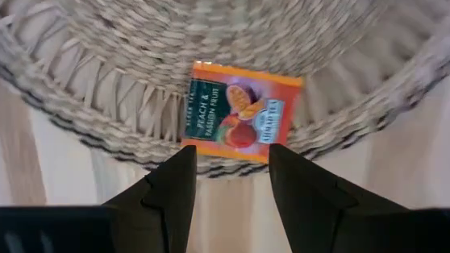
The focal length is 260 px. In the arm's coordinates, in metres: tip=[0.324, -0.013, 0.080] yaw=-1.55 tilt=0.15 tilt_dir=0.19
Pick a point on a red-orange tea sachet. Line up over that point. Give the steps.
Red-orange tea sachet: at (242, 113)
Going straight down, the gripper lands at: (228, 115)
Offset right in the picture ≈ 0.010 m
Offset up in the picture ≈ 0.002 m
Picture right, in the arm's axes = (cos(yaw), sin(yaw)) = (cos(-1.55), sin(-1.55)) = (0.021, -1.000)
Picture up, in the arm's axes = (-sin(yaw), cos(yaw)) = (1.000, 0.021)
Move = offset right × picture right + offset up × picture up = 0.010 × (0.021, -1.000) + 0.002 × (1.000, 0.021) = (0.002, -0.010) m
Goal = tip + move = (0.324, -0.013) + (0.002, -0.010) = (0.326, -0.023) m
Distance to move = √(0.002² + (-0.010)²) = 0.010 m
Lined up before the move (within 0.02 m)? 0.010 < 0.02, so yes
